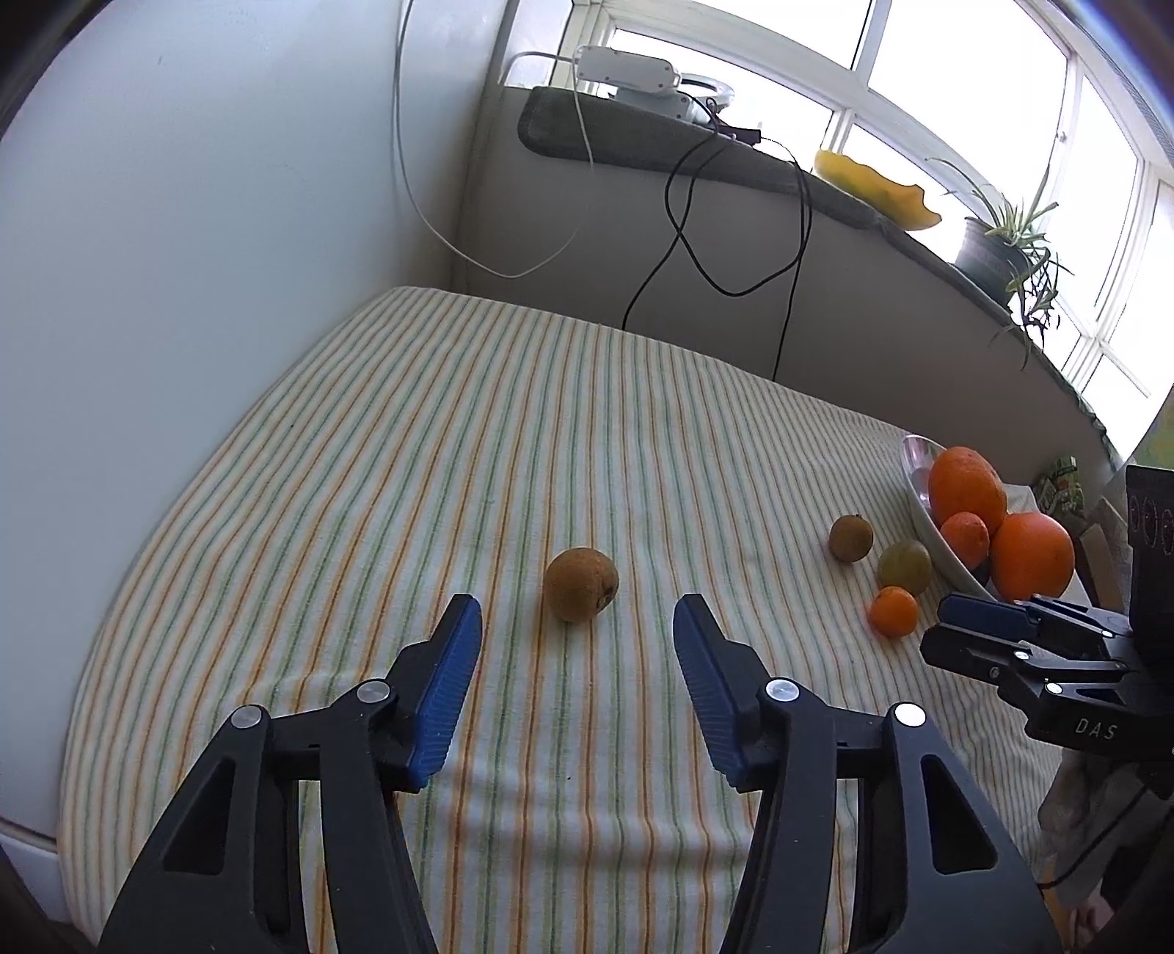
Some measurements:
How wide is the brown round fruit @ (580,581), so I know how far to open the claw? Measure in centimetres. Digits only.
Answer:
2.6
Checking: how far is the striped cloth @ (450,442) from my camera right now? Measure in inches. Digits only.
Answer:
8.1
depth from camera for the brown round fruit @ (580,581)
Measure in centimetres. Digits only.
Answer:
14.6
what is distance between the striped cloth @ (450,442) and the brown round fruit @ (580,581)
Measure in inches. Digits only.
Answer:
4.0
